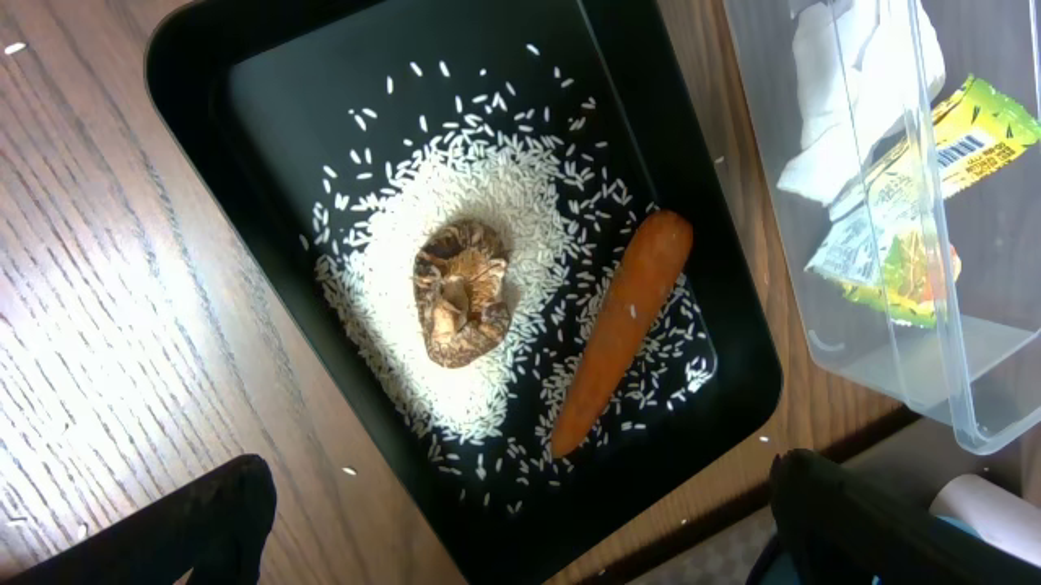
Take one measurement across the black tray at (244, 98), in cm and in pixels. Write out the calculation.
Actual span ≈ 19.7 cm
Edge pixels: (304, 332), (682, 86)
Span in pixels = √((682 − 304)² + (332 − 86)²) = 451 px
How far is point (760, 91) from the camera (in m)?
0.276
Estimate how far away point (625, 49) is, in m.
0.241
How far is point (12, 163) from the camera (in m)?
0.193
